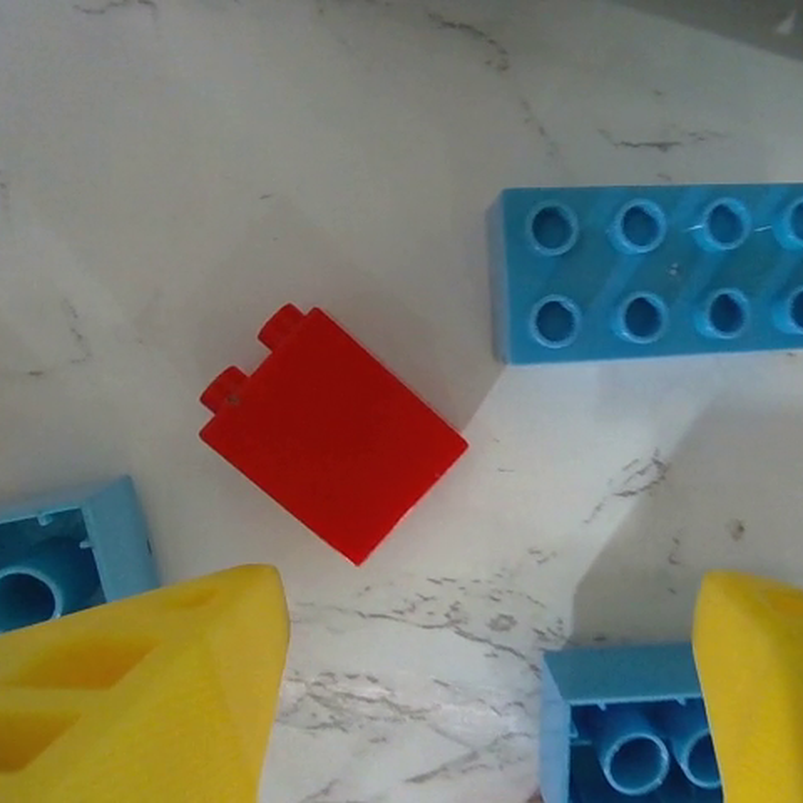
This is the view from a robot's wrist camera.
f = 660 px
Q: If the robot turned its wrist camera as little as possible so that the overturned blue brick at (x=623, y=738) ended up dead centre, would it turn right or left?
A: right
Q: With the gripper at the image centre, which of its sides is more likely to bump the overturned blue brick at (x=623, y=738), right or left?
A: right
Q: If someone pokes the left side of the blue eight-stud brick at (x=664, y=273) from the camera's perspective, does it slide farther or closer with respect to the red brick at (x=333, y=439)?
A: farther
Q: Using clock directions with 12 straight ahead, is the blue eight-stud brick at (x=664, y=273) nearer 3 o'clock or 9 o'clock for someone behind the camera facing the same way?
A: 3 o'clock
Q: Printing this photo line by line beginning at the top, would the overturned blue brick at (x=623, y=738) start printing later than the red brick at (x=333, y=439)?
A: yes
